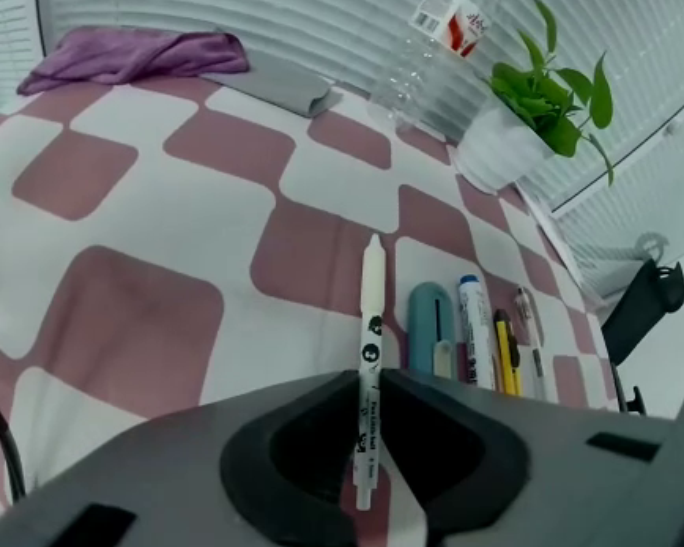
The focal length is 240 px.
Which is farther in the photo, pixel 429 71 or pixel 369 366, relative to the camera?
pixel 429 71

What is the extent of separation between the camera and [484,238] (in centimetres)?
21.6

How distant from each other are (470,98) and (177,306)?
0.433 meters

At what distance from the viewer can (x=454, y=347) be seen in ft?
0.417

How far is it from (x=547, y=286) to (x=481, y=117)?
0.729 feet

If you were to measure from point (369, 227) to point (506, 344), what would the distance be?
0.135 meters

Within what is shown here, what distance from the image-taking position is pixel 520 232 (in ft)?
0.866

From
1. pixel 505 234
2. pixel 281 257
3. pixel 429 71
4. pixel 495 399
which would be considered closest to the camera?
pixel 495 399

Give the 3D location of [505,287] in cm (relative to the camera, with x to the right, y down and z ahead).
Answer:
(15.3, 1.6, 19.4)

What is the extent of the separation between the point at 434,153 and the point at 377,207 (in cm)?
15.8

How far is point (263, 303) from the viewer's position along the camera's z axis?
115mm

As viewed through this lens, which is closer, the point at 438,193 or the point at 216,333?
the point at 216,333

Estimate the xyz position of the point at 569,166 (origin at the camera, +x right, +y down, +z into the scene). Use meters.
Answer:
(0.475, -0.220, 0.338)

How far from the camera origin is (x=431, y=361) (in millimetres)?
117

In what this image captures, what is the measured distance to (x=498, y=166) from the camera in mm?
221

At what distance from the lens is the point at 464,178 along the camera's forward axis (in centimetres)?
26.3

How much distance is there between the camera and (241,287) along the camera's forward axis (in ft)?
0.375
